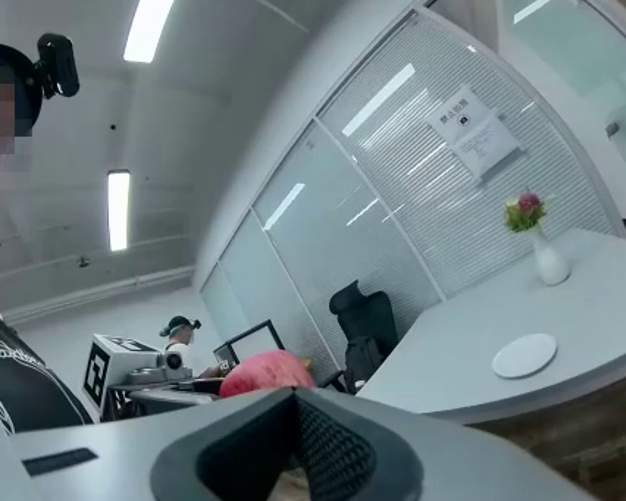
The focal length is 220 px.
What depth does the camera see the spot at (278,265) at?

2.231m

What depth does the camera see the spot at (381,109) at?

1.399m

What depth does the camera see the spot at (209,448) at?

0.050m

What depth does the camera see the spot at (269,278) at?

2.345m

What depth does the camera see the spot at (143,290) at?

3.278m

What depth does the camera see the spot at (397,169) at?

1.399m

